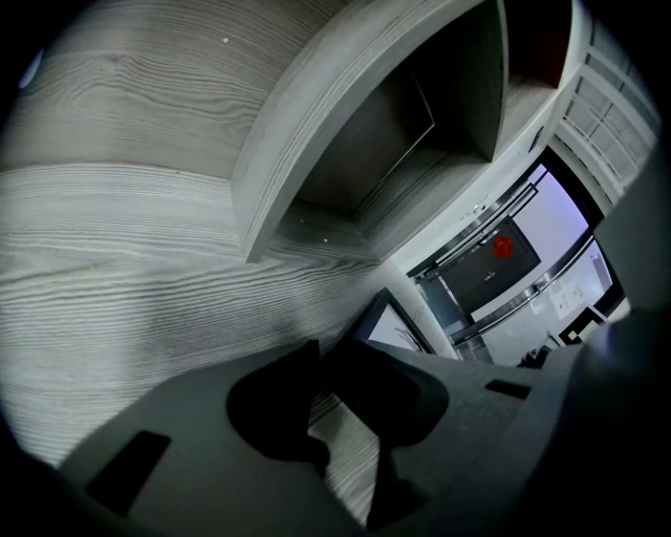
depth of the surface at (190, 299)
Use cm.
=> about 7.4 centimetres
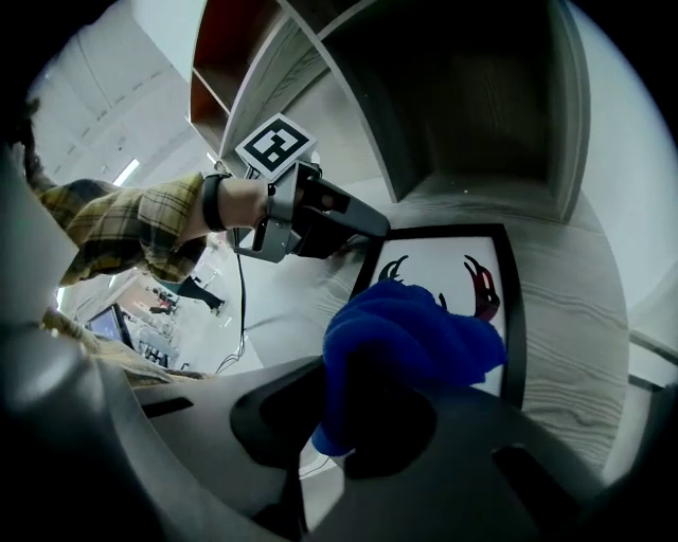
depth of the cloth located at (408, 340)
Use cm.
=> about 9.5 centimetres
